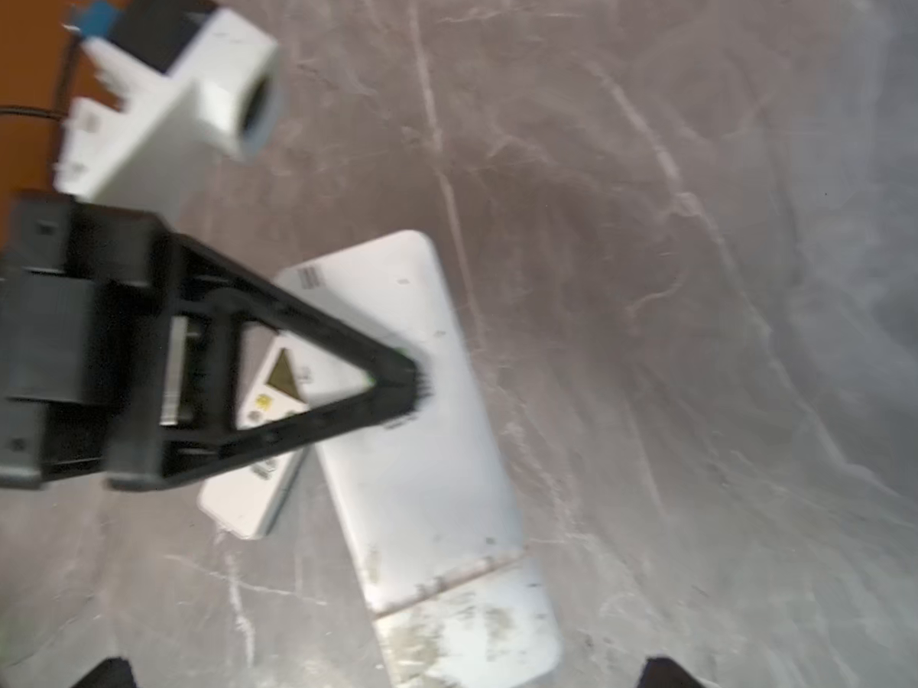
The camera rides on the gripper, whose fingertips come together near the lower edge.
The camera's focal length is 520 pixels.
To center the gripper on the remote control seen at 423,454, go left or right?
right
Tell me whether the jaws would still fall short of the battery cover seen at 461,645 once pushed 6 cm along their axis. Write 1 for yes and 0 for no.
0
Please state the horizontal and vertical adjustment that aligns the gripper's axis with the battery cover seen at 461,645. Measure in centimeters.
right by 2.5 cm, down by 4.9 cm
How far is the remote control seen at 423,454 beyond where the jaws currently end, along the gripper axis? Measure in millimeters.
about 77 mm
